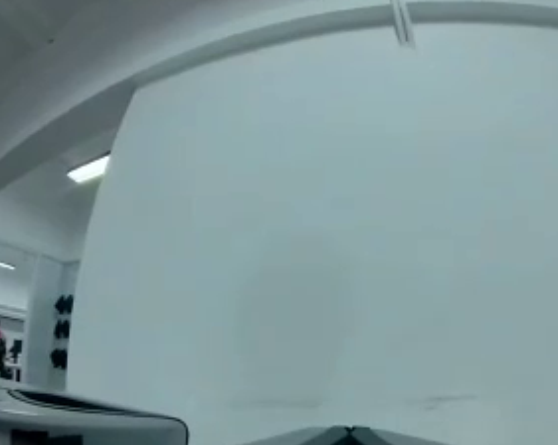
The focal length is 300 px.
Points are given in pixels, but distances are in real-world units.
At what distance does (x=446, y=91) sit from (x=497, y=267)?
48.3cm

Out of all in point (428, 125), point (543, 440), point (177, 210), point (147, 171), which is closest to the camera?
point (543, 440)

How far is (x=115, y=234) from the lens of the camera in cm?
88.6

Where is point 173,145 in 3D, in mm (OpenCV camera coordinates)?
(-327, -240, 949)

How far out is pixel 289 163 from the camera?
742 mm

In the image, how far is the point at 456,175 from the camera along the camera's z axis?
573mm

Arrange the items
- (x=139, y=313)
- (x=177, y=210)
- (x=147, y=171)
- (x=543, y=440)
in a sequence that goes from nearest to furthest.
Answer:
(x=543, y=440) → (x=139, y=313) → (x=177, y=210) → (x=147, y=171)

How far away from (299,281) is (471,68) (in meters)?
0.738

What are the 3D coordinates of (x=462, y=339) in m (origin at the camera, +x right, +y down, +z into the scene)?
(0.319, 0.200, 0.431)

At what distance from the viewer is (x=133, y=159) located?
100.6 centimetres

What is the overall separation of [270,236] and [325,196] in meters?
0.150

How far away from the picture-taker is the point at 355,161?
2.221 ft

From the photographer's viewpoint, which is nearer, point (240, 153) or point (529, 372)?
point (529, 372)

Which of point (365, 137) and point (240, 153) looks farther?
point (240, 153)

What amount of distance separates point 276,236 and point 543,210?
578 millimetres

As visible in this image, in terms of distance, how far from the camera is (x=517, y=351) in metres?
0.380

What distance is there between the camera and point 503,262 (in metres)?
0.459

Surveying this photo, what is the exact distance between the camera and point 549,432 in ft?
0.954

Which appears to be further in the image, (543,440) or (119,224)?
(119,224)

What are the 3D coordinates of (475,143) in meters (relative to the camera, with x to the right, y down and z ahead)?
(0.432, -0.200, 0.589)

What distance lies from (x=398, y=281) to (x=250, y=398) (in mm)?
375

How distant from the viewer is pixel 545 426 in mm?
299

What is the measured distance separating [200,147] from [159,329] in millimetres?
506
